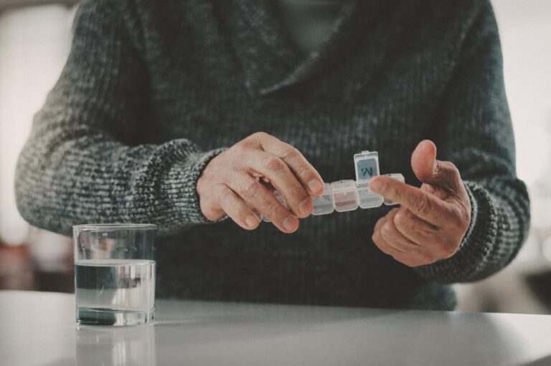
[request] So how far away from us is the pill organizer at (350, 188) in this picture, in m? Use a full sentence.
[reply] The camera sees the pill organizer at (350, 188) at a depth of 1.0 metres.
[request] The glass rim at (113, 227) is less than 1.6 metres from camera, true?
[reply] yes
[request] Work out which of the spot at pixel (73, 194) and the glass of water at (115, 273) is closer to the camera. Use a full sentence.
[reply] Of the spot at pixel (73, 194) and the glass of water at (115, 273), the one in front from the camera's view is the glass of water at (115, 273).
